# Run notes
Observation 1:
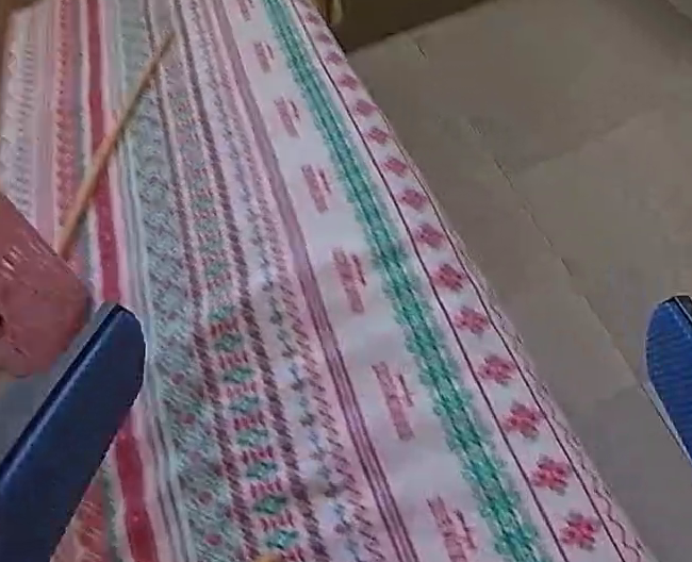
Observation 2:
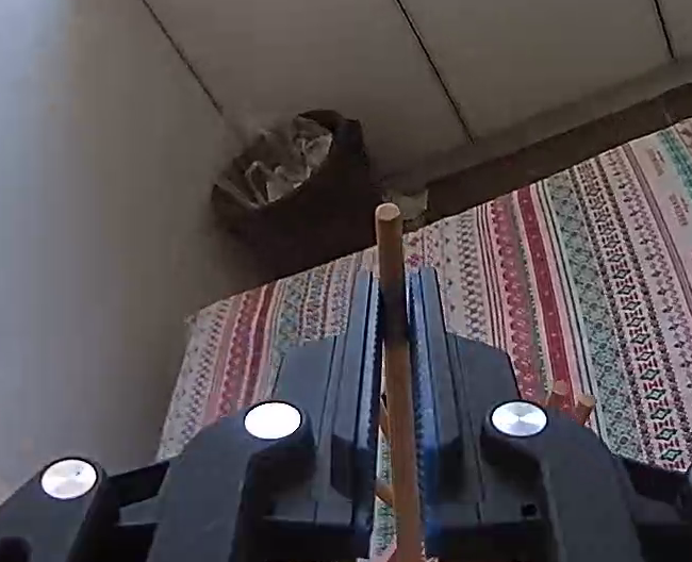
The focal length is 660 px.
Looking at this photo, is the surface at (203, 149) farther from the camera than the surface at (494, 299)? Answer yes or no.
Yes.
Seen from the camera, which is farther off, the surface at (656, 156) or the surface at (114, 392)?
The surface at (114, 392) is the farther one.
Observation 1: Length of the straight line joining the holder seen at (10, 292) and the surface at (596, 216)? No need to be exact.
About 578mm.
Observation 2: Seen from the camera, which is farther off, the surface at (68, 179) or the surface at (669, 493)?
The surface at (68, 179) is the more distant one.
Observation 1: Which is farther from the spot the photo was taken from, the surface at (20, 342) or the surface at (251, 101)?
That's the surface at (251, 101).
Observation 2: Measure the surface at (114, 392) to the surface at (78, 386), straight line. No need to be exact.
roughly 58mm
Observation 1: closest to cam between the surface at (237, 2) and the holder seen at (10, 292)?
The holder seen at (10, 292), I think.
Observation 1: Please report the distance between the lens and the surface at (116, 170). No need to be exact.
The camera is 428mm from the surface at (116, 170).
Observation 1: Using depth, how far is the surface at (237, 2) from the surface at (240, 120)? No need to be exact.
It's about 141mm.
